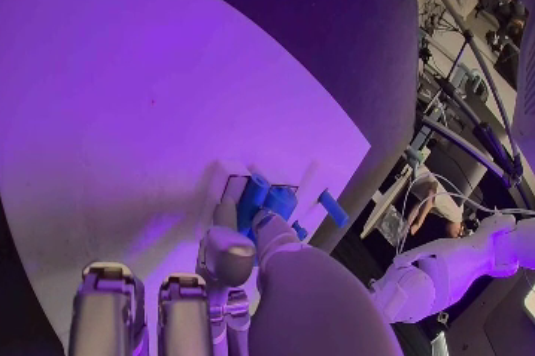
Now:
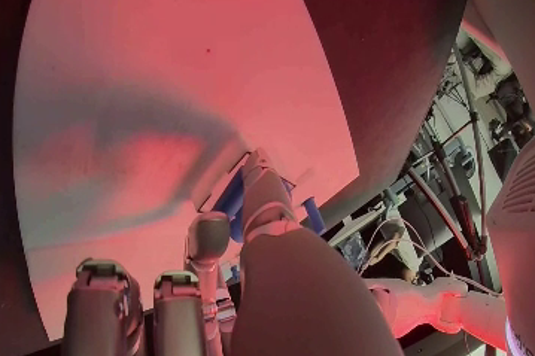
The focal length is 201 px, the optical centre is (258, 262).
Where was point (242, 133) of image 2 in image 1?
[222, 159]
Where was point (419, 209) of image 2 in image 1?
[446, 155]
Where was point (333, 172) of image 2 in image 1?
[340, 155]
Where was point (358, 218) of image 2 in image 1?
[388, 190]
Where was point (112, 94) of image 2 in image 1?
[86, 181]
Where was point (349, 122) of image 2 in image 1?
[337, 97]
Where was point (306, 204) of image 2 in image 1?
[321, 199]
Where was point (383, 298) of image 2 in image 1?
[431, 265]
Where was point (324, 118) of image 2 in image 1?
[306, 105]
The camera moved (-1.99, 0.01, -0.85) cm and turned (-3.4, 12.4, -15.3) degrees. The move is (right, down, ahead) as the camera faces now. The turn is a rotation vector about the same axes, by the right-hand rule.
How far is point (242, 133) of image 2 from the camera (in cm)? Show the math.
Same point in image 1: (222, 159)
Lens distortion: too large to triangulate
Depth by eye ~ 11.7 cm
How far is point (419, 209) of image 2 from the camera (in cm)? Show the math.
Same point in image 1: (446, 155)
Lens distortion: too large to triangulate
Depth by eye ~ 124.6 cm
